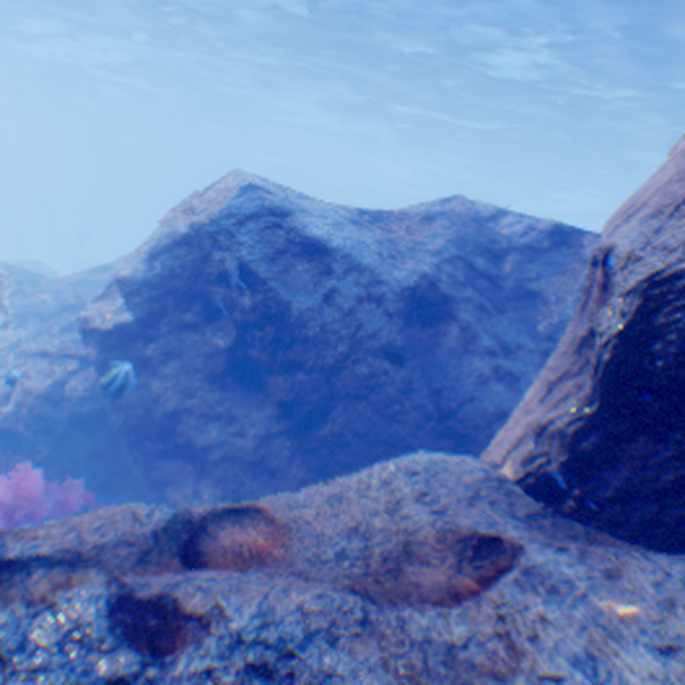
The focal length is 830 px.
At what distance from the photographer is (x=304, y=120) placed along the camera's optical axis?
4815cm

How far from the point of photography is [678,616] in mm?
3746

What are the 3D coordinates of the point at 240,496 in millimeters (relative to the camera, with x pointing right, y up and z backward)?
(-635, -897, -5309)

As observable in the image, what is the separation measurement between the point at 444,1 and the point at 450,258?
1676 centimetres

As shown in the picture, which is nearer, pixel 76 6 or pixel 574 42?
pixel 574 42

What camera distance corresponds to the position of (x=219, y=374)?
9.17 metres

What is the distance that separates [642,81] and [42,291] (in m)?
22.2

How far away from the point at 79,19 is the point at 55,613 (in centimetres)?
3423

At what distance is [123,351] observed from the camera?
979 cm

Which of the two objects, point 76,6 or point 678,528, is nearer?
point 678,528

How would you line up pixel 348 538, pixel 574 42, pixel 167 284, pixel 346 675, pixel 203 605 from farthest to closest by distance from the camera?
pixel 574 42 > pixel 167 284 > pixel 348 538 > pixel 203 605 > pixel 346 675

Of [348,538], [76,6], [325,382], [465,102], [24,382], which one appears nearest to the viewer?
[348,538]

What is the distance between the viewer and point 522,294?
29.4ft

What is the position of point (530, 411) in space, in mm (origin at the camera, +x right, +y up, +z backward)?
(1173, -385, -5399)

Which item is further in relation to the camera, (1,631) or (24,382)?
(24,382)

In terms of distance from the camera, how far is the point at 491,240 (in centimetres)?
929

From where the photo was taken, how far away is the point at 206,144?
6974 centimetres

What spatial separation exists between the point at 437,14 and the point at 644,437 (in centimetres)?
2244

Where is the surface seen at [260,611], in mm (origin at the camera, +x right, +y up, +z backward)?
(-399, -1240, -4253)

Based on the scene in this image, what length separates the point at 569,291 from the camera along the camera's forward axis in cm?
879

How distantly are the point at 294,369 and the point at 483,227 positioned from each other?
2.78m

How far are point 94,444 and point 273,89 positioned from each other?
32614mm

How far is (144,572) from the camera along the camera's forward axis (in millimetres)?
4444
